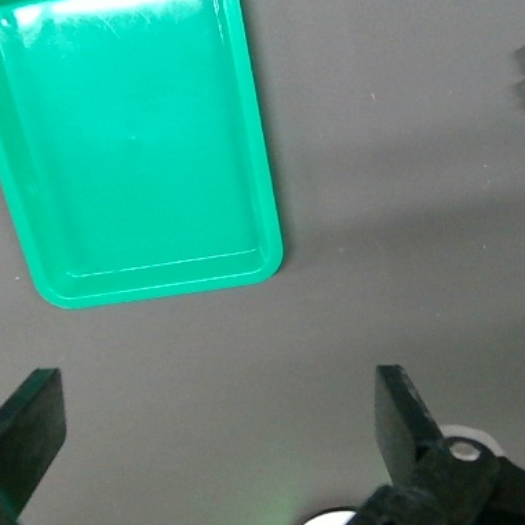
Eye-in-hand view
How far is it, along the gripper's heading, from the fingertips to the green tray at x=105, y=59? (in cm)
36.8
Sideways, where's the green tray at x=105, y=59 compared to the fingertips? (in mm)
left by 135
